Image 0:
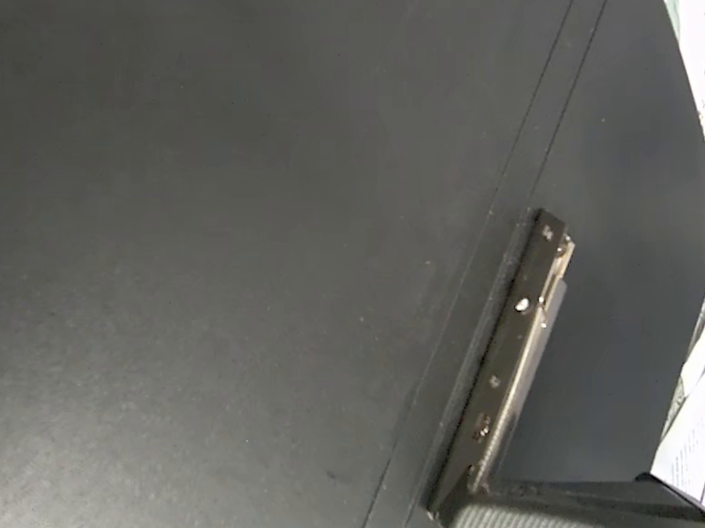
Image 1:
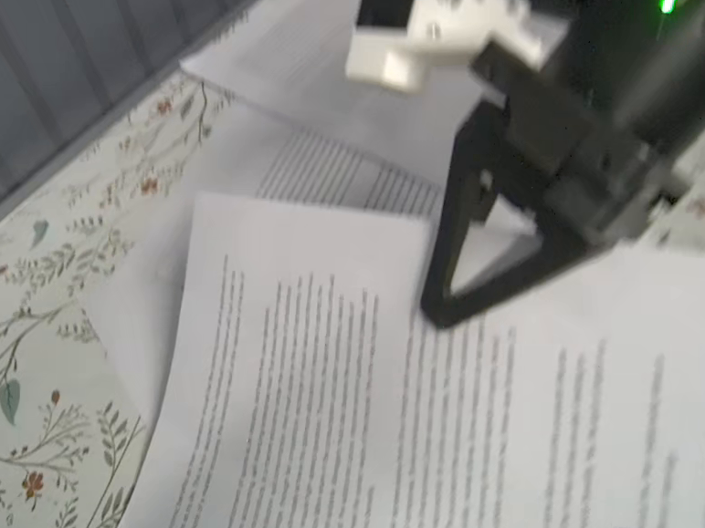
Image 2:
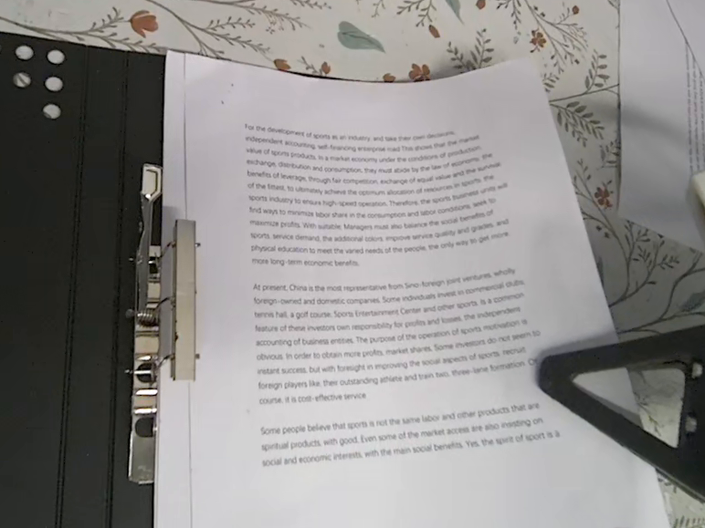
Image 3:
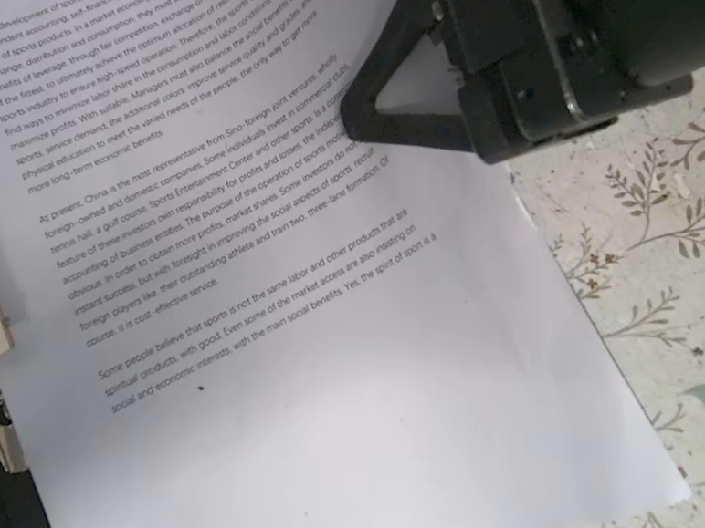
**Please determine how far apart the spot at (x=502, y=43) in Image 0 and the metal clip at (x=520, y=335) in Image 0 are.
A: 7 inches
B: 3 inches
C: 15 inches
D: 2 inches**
B

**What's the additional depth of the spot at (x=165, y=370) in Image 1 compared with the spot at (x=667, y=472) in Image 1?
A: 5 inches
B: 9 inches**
A

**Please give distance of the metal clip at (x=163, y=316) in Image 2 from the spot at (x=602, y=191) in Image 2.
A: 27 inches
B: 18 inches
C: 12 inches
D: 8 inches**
C

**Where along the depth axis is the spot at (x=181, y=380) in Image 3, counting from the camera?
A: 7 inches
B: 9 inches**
B

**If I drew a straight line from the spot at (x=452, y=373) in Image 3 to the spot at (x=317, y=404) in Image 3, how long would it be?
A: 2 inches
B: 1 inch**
A

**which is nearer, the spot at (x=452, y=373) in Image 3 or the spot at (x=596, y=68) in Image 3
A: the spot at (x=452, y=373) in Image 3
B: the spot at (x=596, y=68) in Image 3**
B

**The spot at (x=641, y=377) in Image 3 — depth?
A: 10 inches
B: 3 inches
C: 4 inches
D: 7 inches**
A

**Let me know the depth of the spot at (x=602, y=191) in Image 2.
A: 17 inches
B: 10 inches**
A

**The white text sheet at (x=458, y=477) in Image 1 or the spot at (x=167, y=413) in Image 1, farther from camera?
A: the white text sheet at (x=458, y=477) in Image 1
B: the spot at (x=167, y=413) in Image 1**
B

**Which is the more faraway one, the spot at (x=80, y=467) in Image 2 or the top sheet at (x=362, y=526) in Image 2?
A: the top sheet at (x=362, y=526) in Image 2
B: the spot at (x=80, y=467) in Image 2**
A

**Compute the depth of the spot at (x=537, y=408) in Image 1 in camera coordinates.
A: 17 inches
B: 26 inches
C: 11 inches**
C

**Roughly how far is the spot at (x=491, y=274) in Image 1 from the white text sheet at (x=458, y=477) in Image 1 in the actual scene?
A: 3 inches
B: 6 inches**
A

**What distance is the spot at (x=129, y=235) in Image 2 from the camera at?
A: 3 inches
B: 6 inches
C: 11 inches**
C

